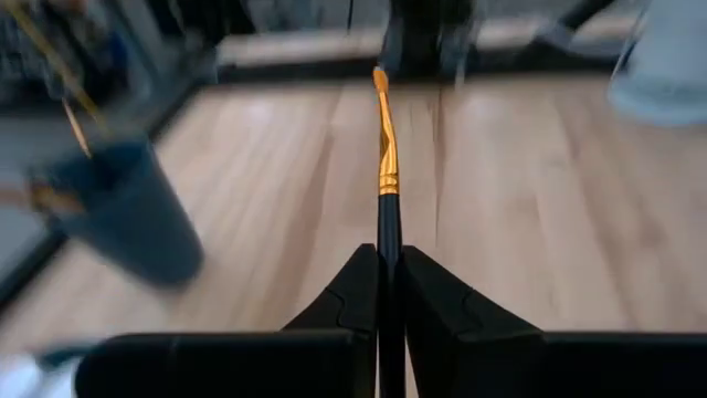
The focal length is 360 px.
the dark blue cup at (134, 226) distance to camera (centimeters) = 25
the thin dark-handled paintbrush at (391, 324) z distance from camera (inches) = 3
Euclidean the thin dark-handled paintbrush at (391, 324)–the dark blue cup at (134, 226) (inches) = 9
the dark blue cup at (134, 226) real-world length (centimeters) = 11
